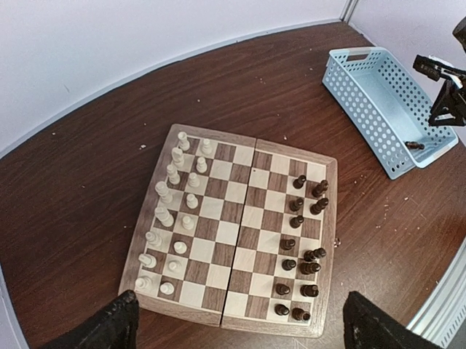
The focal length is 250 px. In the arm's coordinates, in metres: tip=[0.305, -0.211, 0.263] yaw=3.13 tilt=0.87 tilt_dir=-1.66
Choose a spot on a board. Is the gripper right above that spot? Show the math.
Board: pixel (227, 276)
Where the gripper would land: (227, 296)
Gap right in the picture ≈ 0.000 m
Gap up in the picture ≈ 0.027 m
Picture right, in the arm's axes = (cos(yaw), sin(yaw)) = (cos(3.13), sin(3.13)) = (-1.000, 0.012)
Picture up, in the arm's axes = (-sin(yaw), cos(yaw)) = (-0.012, -1.000)
Move = gap right × picture right + gap up × picture up = 0.000 × (-1.000, 0.012) + 0.027 × (-0.012, -1.000) = (0.000, -0.027) m
New position = tip + move = (0.305, -0.211) + (0.000, -0.027) = (0.305, -0.238) m
Distance to move = √(0.000² + (-0.027)²) = 0.027 m
Lined up (within 0.02 m)? 0.027 ≥ 0.02, so no
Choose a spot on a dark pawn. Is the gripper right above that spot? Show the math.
Dark pawn: pixel (316, 209)
Where the gripper would land: (227, 296)
Gap right in the picture ≈ 0.125 m
Gap up in the picture ≈ 0.118 m
Picture right, in the arm's axes = (cos(yaw), sin(yaw)) = (cos(3.13), sin(3.13)) = (-1.000, 0.012)
Picture up, in the arm's axes = (-sin(yaw), cos(yaw)) = (-0.012, -1.000)
Move = gap right × picture right + gap up × picture up = 0.125 × (-1.000, 0.012) + 0.118 × (-0.012, -1.000) = (-0.126, -0.116) m
New position = tip + move = (0.305, -0.211) + (-0.126, -0.116) = (0.179, -0.327) m
Distance to move = √((-0.126)² + (-0.116)²) = 0.171 m
Lined up (within 0.02 m)? 0.171 ≥ 0.02, so no
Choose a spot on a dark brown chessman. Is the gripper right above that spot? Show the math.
Dark brown chessman: pixel (321, 188)
Where the gripper would land: (227, 296)
Gap right in the picture ≈ 0.131 m
Gap up in the picture ≈ 0.146 m
Picture right, in the arm's axes = (cos(yaw), sin(yaw)) = (cos(3.13), sin(3.13)) = (-1.000, 0.012)
Picture up, in the arm's axes = (-sin(yaw), cos(yaw)) = (-0.012, -1.000)
Move = gap right × picture right + gap up × picture up = 0.131 × (-1.000, 0.012) + 0.146 × (-0.012, -1.000) = (-0.133, -0.144) m
New position = tip + move = (0.305, -0.211) + (-0.133, -0.144) = (0.172, -0.355) m
Distance to move = √((-0.133)² + (-0.144)²) = 0.196 m
Lined up (within 0.02 m)? 0.196 ≥ 0.02, so no
